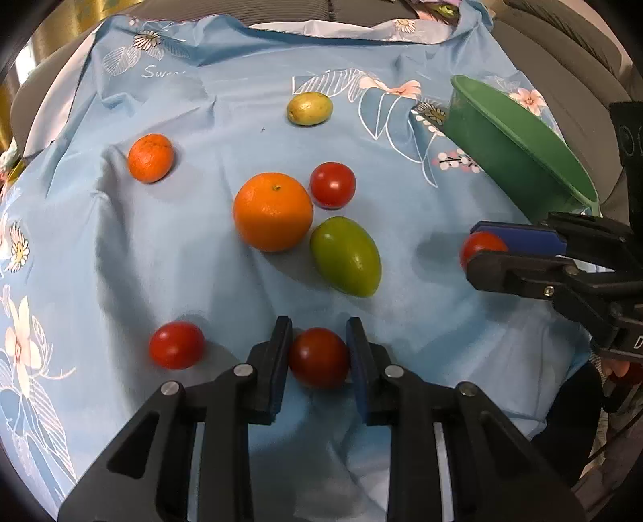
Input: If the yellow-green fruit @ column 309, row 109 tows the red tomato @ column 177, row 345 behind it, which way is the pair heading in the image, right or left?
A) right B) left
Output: A
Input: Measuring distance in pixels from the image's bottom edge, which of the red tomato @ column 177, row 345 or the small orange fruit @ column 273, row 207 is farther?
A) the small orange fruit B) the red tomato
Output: A
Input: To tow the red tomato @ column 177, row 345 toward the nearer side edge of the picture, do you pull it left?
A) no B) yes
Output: B
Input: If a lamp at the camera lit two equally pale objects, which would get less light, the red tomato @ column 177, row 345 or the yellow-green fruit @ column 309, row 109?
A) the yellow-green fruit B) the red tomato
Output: A
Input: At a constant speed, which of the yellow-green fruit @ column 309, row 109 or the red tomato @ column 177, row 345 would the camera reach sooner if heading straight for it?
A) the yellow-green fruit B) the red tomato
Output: B
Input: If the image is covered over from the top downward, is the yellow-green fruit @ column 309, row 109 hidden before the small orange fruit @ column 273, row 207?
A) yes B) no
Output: A
